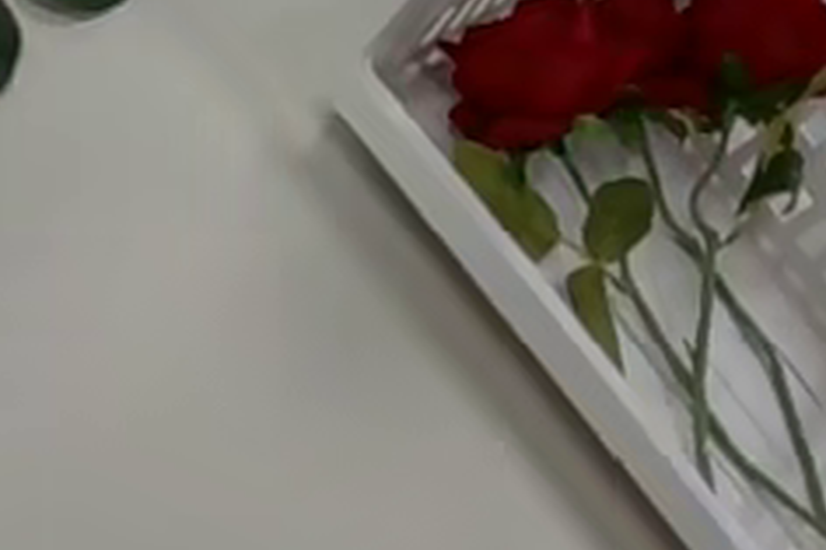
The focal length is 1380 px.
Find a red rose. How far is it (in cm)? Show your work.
Position in the image: (530, 78)
Edge pixels: (459, 103), (606, 44)
Apparent size = √((606 - 459)² + (103 - 44)²) = 158 px
Physical size ≈ 7.1 cm
Depth = focal length · physical size / apparent size = 1380 · 7.1 / 158 = 62.0 cm
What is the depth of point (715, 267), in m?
0.73
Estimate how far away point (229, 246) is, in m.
0.57
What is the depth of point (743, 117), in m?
0.71
